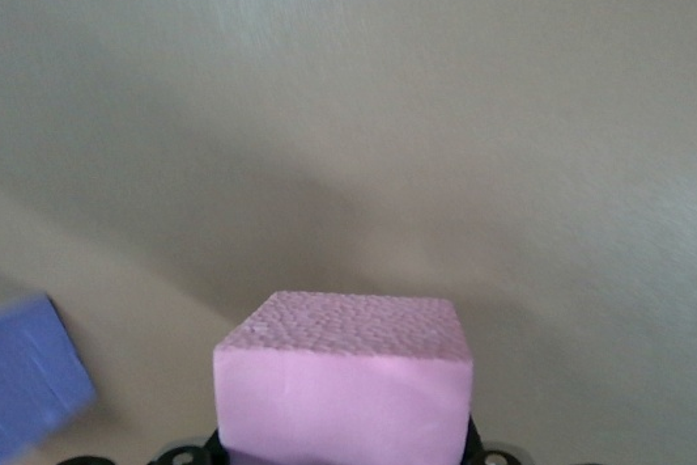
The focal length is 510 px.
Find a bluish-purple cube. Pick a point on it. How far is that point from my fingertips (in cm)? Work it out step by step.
Where the fingertips would meet: at (354, 429), depth: about 16.4 cm
Bluish-purple cube: at (16, 377), depth: about 22.6 cm
Ahead = object depth - fingertip depth = 22.6 - 16.4 = 6.2 cm
Right of the fingertips: about -15.6 cm
Down from the fingertips: about 0.1 cm
Distance = sqrt(ahead^2 + right^2 + down^2) = sqrt(6.2^2 + (-15.6)^2 + 0.1^2) = 16.8 cm
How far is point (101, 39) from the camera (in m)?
0.223
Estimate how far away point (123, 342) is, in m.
0.258
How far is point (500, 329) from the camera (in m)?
0.241
